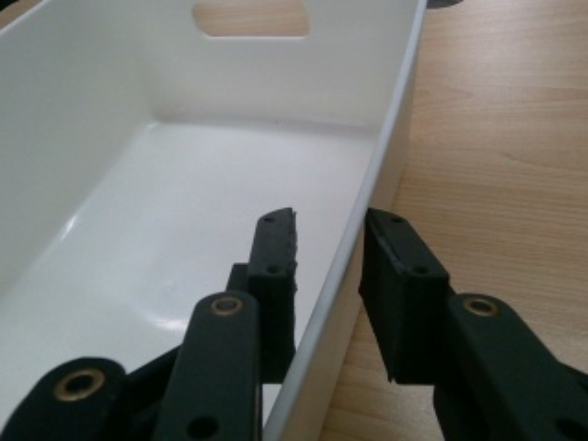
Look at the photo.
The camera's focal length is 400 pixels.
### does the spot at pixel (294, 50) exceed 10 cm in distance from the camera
yep

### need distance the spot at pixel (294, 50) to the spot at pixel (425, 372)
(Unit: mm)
185 mm

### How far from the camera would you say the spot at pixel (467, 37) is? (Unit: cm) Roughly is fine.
27 cm

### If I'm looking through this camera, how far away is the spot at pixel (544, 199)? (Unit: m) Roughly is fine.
0.19 m

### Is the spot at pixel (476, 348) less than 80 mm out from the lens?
yep

